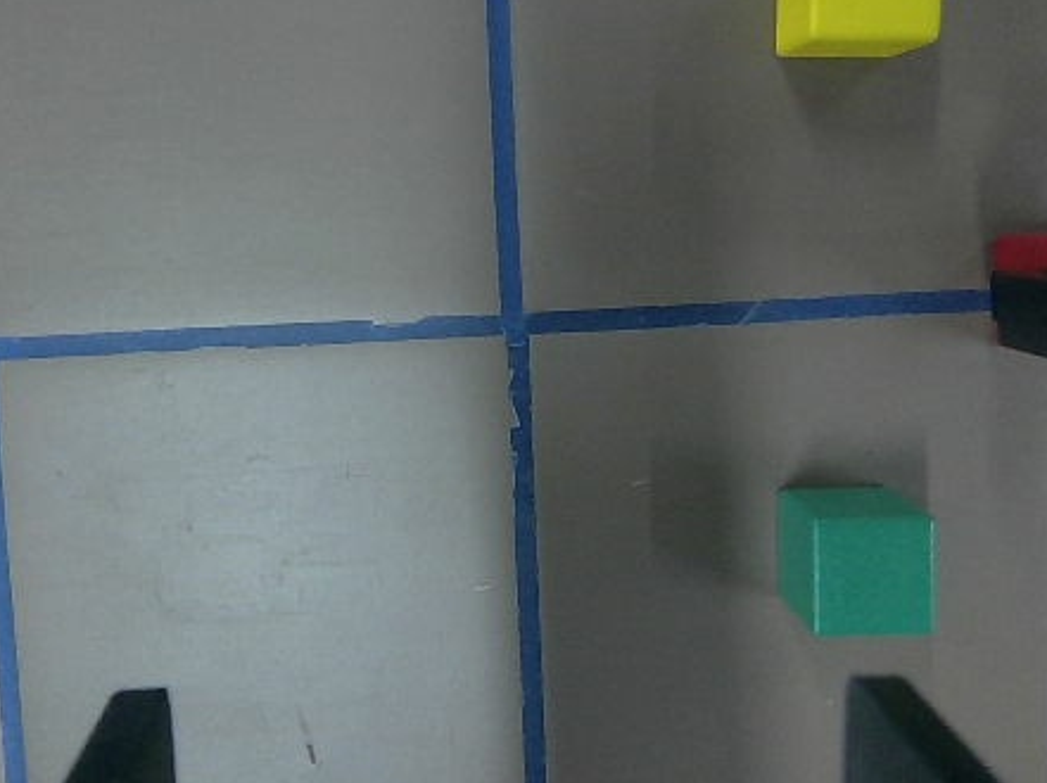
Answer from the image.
The green block has a depth from the camera of 44 centimetres.
The span of the green block from edge to edge is 6 centimetres.
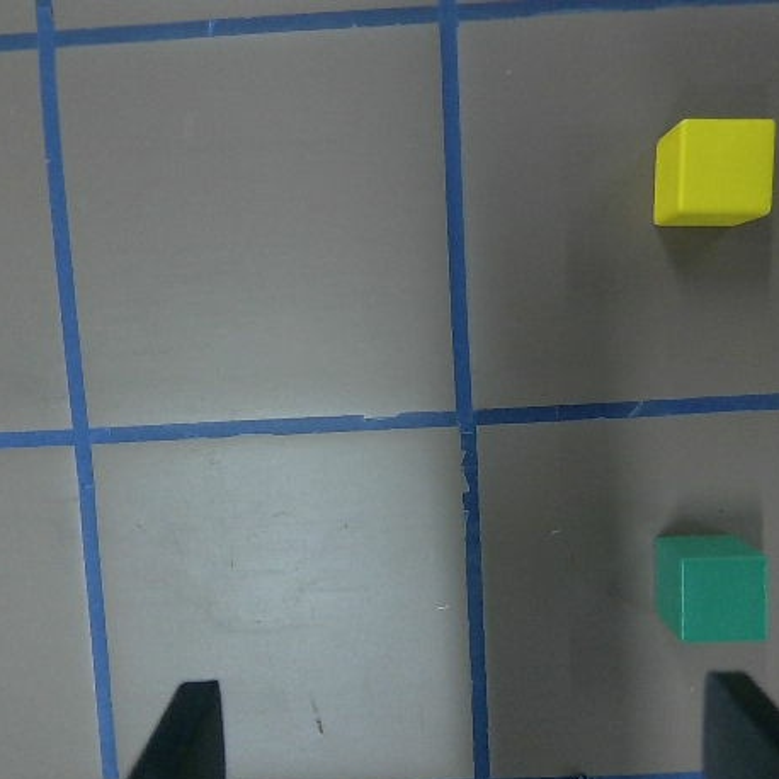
The yellow cube has a depth from the camera of 42 centimetres.
The span of the yellow cube from edge to edge is 6 centimetres.
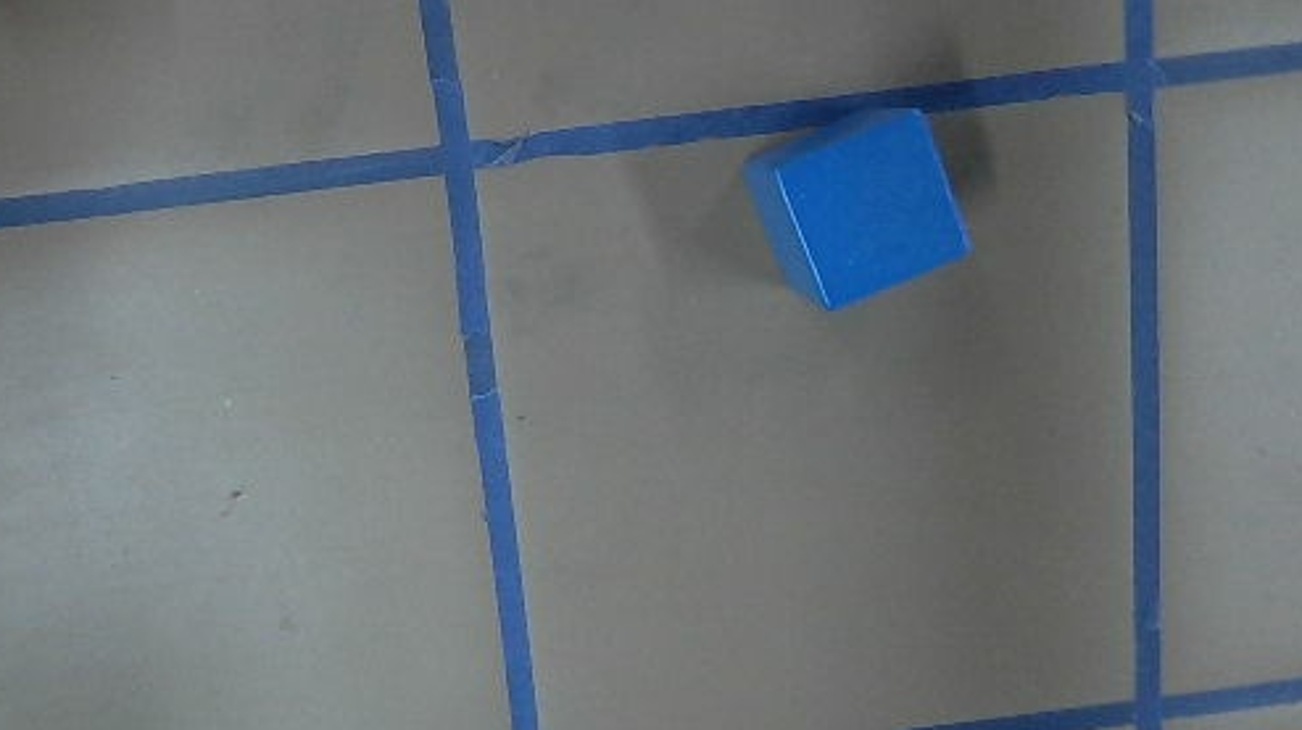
The blue block has a depth from the camera of 38 centimetres.
The span of the blue block from edge to edge is 6 centimetres.
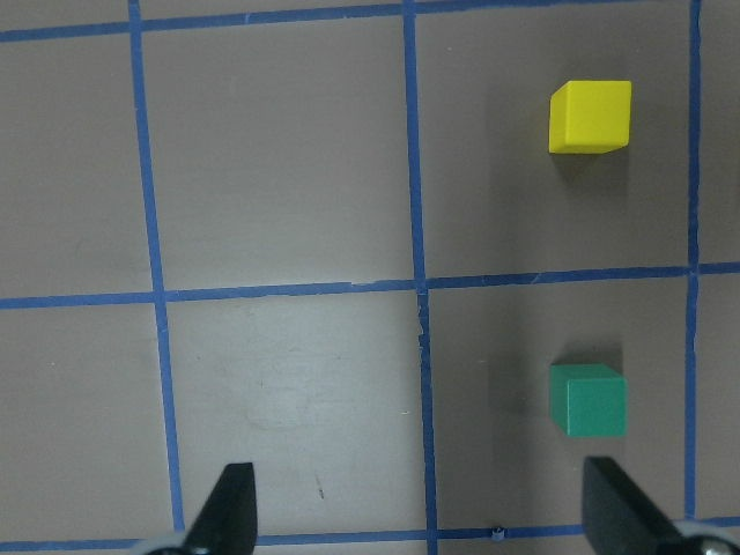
The green block has a depth from the camera of 44 centimetres.
